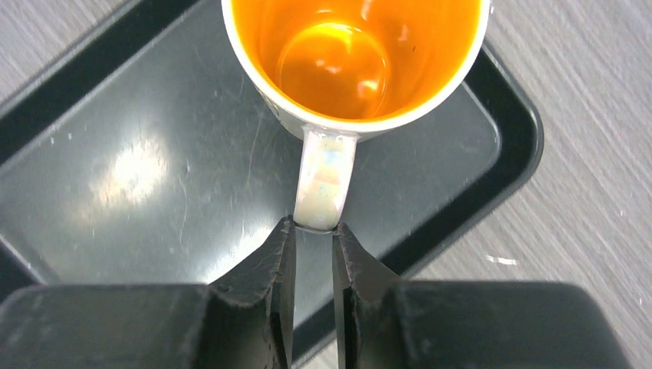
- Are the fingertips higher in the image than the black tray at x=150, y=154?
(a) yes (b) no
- b
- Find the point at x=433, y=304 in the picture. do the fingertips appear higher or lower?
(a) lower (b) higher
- b
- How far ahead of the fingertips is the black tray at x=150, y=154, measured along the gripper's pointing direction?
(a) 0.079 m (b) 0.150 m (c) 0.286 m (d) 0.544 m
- a
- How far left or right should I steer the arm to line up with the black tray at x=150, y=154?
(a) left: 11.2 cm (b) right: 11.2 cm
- a
